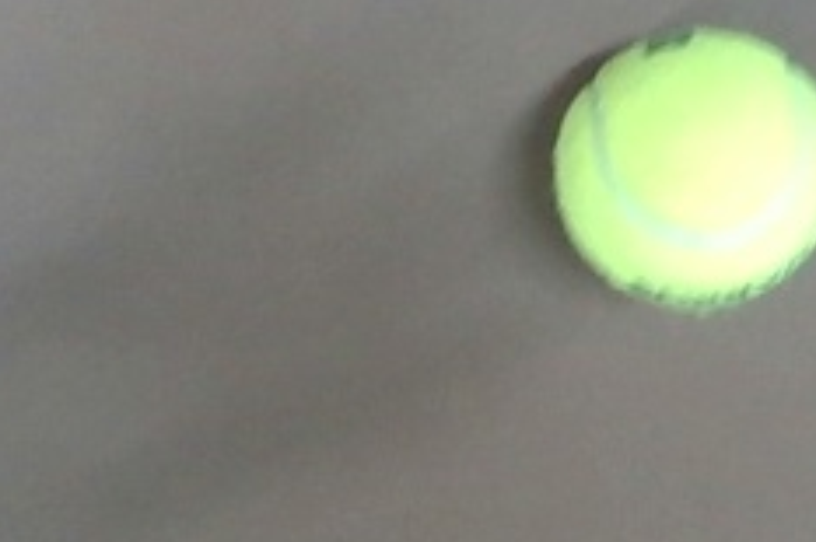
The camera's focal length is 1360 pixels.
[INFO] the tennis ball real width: 0.063 m
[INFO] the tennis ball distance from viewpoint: 0.302 m
